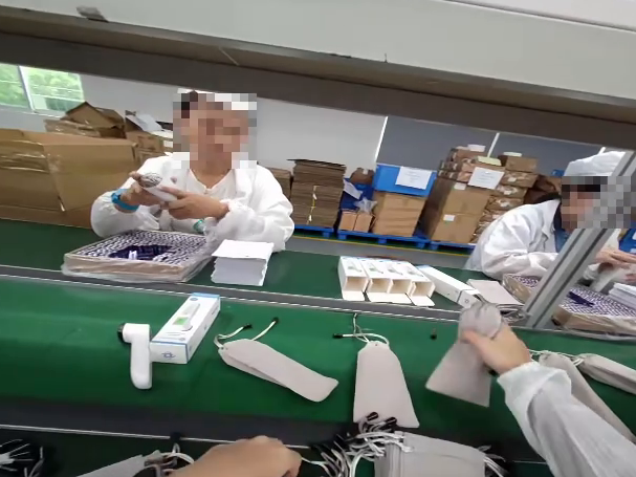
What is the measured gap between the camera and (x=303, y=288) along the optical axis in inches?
36.91

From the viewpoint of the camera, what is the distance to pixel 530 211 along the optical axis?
3.385 feet

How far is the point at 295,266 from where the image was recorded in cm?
97.5

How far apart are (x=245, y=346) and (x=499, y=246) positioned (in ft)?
2.880

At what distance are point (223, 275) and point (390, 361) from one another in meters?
0.422

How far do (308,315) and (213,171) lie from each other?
24.67 inches

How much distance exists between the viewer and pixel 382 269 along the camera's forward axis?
0.797 m

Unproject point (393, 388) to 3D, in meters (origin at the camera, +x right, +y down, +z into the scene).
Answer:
(0.102, 0.267, 0.404)

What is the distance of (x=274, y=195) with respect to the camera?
3.362 ft

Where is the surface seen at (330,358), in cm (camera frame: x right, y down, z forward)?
(2.0, 25.1, 48.6)

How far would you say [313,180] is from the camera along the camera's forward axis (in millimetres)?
3415

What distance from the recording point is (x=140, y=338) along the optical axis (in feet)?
1.494

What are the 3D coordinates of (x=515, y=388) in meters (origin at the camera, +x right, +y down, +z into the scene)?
(0.211, 0.211, 0.315)

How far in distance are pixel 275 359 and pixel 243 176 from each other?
728 millimetres

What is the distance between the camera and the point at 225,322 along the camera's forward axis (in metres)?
0.574

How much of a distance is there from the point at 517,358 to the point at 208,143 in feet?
3.039

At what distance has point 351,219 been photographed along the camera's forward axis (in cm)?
348.1

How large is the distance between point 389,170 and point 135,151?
2.403m
